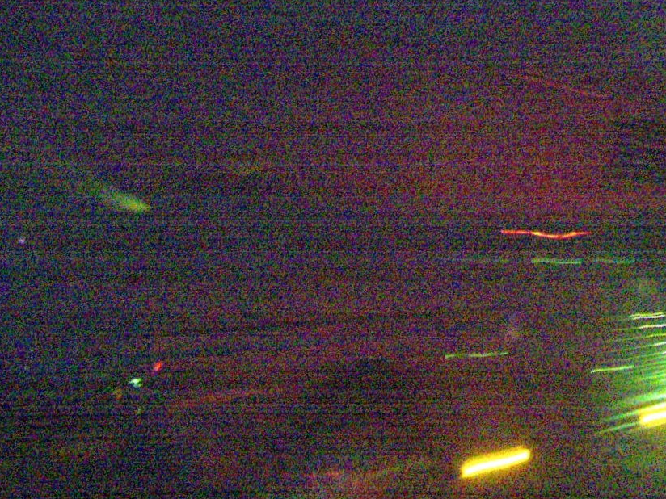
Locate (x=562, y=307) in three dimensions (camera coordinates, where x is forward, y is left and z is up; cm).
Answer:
(381, -107, -26)

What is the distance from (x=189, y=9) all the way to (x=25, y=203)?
2.34 feet

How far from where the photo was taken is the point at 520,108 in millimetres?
3568

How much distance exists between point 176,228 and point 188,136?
0.91 ft

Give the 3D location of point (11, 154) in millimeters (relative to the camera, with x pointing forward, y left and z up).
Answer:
(2017, 820, 234)

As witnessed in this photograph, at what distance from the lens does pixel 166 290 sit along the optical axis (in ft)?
7.78

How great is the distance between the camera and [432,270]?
320cm

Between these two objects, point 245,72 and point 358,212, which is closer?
point 245,72

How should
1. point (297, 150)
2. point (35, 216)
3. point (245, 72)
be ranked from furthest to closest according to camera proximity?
point (297, 150)
point (245, 72)
point (35, 216)

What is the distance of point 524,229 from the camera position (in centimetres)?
363

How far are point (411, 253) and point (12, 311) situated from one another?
1.57 m

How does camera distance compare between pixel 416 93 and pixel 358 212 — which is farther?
pixel 416 93

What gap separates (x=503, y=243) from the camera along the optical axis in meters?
3.50

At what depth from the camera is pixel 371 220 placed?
296cm

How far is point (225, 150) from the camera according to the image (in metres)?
2.51

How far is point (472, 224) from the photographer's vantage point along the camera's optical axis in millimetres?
3356

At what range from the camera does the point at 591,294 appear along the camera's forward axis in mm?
3972

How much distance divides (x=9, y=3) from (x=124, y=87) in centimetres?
40

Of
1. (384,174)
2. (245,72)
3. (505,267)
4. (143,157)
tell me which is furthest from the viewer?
(505,267)

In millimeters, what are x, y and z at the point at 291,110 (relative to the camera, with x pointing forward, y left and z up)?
(2719, 144, 457)

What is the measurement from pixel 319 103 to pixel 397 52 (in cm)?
42

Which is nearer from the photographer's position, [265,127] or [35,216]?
[35,216]

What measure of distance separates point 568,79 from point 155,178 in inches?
92.6
